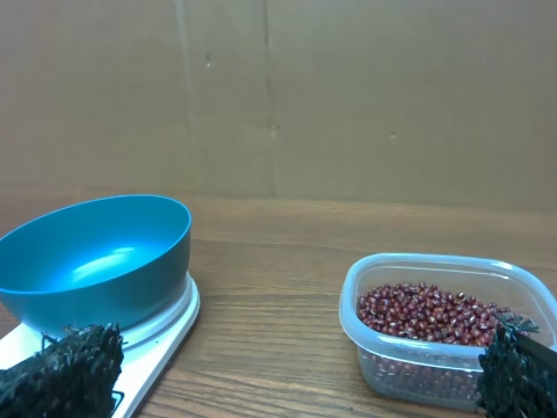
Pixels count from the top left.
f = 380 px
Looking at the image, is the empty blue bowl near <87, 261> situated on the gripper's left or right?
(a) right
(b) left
(b)
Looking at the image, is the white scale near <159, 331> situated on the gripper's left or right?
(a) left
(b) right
(a)
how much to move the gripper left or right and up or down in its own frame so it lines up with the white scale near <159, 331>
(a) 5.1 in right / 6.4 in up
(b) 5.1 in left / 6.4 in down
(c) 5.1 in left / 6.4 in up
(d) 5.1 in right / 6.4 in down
(b)
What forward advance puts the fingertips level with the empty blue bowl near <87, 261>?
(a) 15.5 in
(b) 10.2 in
(b)
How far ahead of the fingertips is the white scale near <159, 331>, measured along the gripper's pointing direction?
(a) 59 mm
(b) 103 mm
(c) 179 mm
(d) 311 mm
(c)
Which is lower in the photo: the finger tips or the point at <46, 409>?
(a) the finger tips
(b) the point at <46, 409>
(b)
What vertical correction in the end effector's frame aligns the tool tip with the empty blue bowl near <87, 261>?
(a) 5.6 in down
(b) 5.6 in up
(a)
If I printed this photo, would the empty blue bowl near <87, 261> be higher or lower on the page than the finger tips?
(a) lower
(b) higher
(b)
